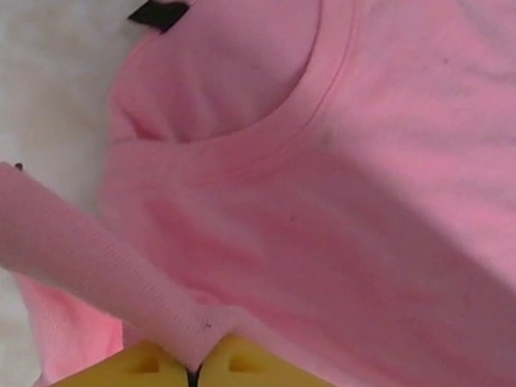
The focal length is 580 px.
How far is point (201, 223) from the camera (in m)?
0.254
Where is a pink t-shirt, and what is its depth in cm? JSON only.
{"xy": [389, 159], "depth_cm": 27.5}
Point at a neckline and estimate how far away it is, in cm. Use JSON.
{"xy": [137, 163], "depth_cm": 24.7}
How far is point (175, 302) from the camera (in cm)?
8.8
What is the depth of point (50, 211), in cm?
9.5
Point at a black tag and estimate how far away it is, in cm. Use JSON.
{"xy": [157, 13], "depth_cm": 24.5}
